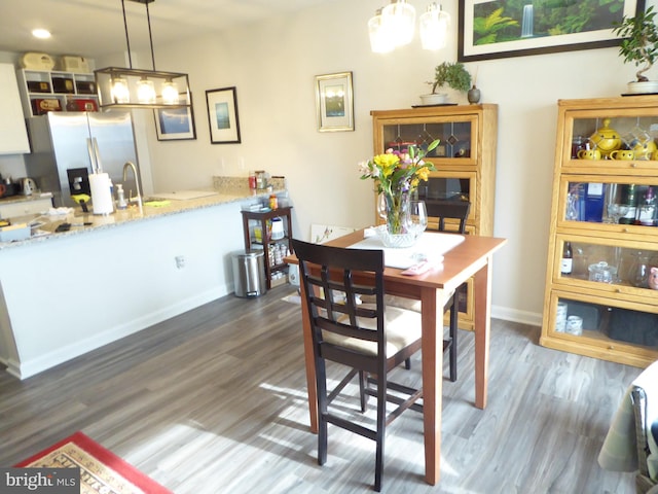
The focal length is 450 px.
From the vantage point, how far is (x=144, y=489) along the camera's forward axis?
195cm

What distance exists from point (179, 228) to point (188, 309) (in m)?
0.71

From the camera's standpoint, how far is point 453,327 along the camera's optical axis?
2.62m

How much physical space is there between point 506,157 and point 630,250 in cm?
100

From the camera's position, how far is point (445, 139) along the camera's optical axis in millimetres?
3215

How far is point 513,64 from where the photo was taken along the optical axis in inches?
122

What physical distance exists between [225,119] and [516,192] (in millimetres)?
3023

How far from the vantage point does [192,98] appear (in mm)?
5008

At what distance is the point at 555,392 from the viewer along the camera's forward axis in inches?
99.7

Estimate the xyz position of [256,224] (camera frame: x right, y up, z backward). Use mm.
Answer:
(-728, 222, -4555)

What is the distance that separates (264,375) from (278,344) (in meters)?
0.42

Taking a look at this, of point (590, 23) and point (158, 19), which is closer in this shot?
point (590, 23)

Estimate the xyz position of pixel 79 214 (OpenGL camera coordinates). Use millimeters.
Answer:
(-2046, 266, -3721)

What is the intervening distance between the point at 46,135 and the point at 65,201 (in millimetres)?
717

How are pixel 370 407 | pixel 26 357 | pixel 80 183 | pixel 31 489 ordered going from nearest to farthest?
pixel 31 489
pixel 370 407
pixel 26 357
pixel 80 183

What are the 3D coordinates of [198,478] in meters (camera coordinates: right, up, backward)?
(-0.58, -1.03, -2.02)

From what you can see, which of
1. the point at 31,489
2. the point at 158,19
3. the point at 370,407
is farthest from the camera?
the point at 158,19

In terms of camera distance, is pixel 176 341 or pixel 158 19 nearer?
pixel 176 341

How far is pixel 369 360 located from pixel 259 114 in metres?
3.31

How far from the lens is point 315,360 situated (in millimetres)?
2004

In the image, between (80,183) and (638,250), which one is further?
(80,183)

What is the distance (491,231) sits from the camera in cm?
336

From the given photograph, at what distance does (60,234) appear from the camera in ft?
9.67
